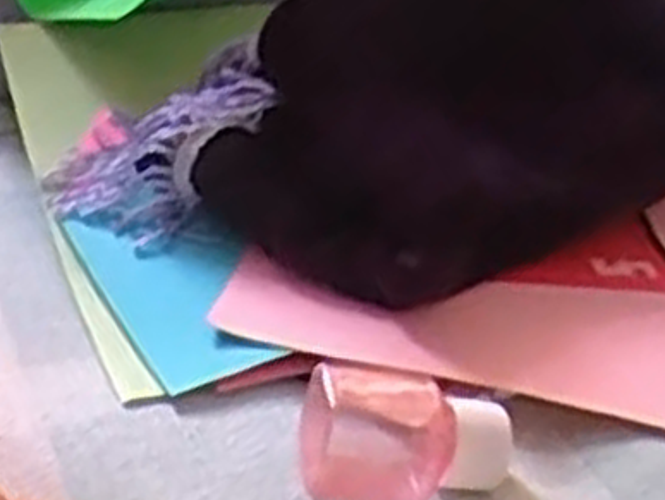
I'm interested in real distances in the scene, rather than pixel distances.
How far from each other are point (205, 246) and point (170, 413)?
78 millimetres

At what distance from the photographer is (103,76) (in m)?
0.518

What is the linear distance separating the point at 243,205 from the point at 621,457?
5.90 inches

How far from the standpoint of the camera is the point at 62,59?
0.525m

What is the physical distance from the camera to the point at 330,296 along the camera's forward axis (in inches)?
16.97

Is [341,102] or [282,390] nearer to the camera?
[282,390]

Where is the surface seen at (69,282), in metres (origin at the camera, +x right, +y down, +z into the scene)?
(-0.087, 0.011, 0.455)

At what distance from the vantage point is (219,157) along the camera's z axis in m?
0.472

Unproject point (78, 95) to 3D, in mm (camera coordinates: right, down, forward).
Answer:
(-96, -58, 519)

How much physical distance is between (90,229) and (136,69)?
0.239 feet

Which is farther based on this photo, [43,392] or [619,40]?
[619,40]

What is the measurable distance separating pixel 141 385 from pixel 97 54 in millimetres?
160

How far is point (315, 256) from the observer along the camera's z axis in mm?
442

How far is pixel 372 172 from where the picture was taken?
432 mm

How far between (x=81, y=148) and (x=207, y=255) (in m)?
0.077

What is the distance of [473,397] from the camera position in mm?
382

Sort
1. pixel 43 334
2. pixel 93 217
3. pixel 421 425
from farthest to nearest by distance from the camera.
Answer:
pixel 93 217 → pixel 43 334 → pixel 421 425

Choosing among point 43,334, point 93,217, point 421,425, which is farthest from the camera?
point 93,217

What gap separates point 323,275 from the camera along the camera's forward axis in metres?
0.440

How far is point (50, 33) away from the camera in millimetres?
532

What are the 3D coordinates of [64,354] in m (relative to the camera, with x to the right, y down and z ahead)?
(-0.083, 0.033, 0.426)

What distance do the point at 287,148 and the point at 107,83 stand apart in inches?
3.73
